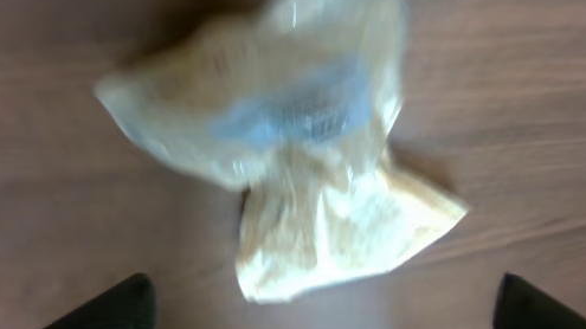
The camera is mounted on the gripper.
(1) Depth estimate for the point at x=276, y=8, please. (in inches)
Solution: Depth: 7.1 inches.
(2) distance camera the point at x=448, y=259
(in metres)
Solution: The point at x=448, y=259 sits about 0.300 metres away.
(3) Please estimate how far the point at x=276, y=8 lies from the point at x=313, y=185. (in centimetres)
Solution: Close to 8.7 centimetres.
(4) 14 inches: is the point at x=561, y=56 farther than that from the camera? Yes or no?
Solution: no
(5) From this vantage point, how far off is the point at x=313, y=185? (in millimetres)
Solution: I'd estimate 197 millimetres.
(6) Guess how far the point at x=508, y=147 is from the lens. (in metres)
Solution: I'd say 0.243 metres.
